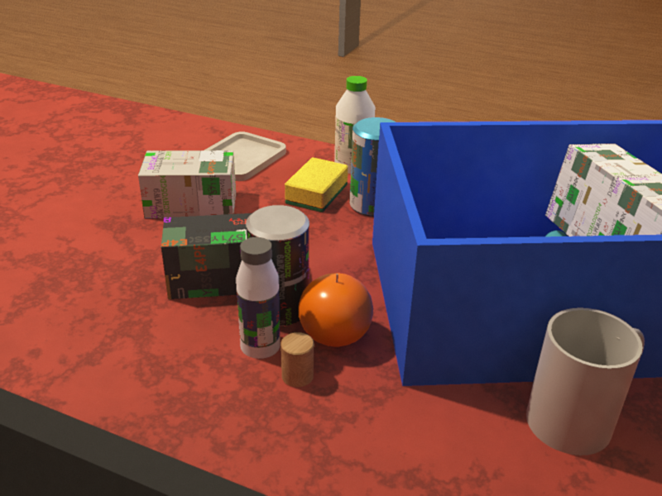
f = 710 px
> The cylinder at pixel x=297, y=360 is how far from the camera in inches? A rough figure will do. Answer in JSON.
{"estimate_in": 27}
> Please identify which of the tray at pixel x=250, y=153 and the mug at pixel x=578, y=388 is nearest the camera. Answer in JSON.
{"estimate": "mug"}
> is the surface at x=661, y=82 more distant from the lens than the surface at x=563, y=219
Answer in JSON.
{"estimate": true}
> camera to the box at pixel x=187, y=183 distance pls
Report lengths in inches. A rough figure will do. Answer in JSON.
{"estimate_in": 37}
> How far is the surface at x=467, y=315 from me, looking through this camera in inches? A rough figure will do. Answer in JSON.
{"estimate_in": 26}
